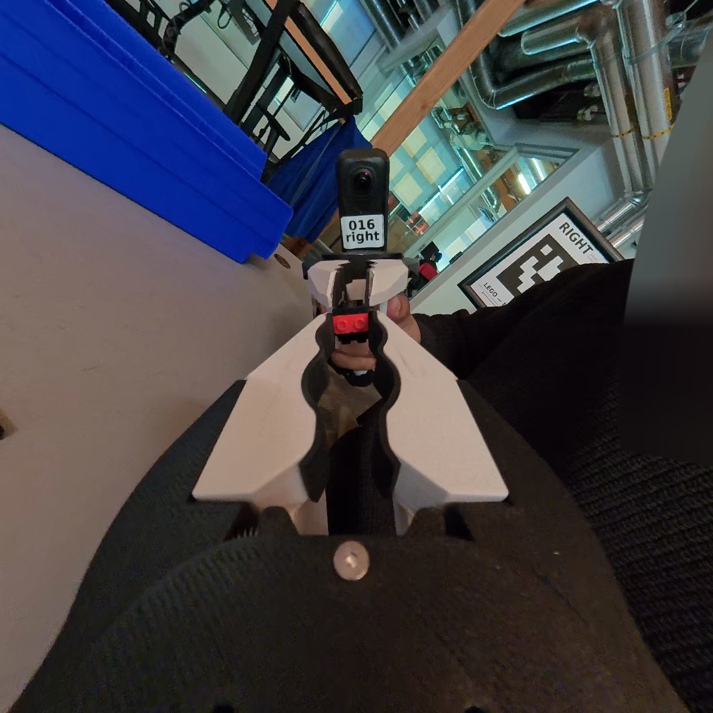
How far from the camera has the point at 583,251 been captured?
28.10 inches

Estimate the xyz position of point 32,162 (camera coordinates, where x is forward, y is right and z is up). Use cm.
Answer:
(24.3, -26.4, 15.8)

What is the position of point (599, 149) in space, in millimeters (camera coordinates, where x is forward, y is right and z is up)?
(2438, 1978, 1684)

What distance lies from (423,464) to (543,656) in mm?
35

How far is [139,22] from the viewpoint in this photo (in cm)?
221.7

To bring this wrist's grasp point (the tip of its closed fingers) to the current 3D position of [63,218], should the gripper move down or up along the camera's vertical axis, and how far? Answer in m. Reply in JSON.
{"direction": "up", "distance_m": 0.092}

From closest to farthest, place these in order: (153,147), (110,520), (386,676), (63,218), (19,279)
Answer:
(386,676) → (110,520) → (19,279) → (63,218) → (153,147)

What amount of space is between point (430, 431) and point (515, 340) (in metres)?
0.286

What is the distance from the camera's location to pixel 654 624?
13.9 cm

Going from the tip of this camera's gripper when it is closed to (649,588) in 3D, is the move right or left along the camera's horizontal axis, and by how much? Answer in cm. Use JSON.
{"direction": "right", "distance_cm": 14.2}

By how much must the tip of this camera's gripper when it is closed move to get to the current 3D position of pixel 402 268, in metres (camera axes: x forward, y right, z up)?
(0.047, 0.031, 0.044)

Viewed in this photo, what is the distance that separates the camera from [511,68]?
2.944 m

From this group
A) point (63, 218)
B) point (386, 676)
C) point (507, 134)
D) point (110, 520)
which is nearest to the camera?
point (386, 676)

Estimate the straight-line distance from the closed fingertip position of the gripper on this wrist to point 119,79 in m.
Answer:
0.293

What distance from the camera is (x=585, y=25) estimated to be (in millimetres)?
1852

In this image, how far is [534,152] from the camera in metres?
3.027

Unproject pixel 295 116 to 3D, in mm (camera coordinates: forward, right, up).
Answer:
(4985, -1024, 3995)

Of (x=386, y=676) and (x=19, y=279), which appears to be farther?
(x=19, y=279)

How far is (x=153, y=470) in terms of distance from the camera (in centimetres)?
6.9

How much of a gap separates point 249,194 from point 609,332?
369mm

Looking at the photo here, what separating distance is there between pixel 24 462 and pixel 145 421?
52 mm

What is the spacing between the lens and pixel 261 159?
477 millimetres

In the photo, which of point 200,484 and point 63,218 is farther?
point 63,218

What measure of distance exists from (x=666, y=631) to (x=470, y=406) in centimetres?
16.1

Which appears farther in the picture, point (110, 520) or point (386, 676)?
point (110, 520)

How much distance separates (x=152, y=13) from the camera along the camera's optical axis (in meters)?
2.604

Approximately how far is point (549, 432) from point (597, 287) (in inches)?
6.33
